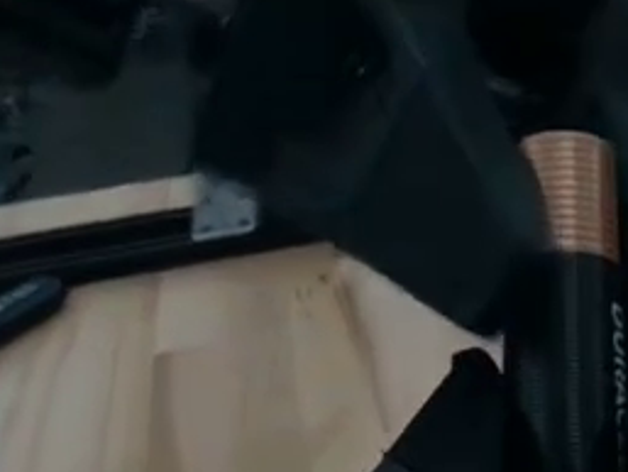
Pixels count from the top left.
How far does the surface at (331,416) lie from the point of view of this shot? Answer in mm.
484 millimetres.

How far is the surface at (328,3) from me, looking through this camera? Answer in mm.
129 millimetres.

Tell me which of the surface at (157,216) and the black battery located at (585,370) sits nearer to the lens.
The black battery located at (585,370).

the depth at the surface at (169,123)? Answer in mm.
3422 millimetres.

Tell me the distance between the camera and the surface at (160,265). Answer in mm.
676 millimetres.

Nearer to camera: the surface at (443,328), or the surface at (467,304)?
The surface at (467,304).

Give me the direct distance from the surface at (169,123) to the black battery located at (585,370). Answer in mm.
3428 millimetres.

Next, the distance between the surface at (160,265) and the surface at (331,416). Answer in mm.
250 millimetres.

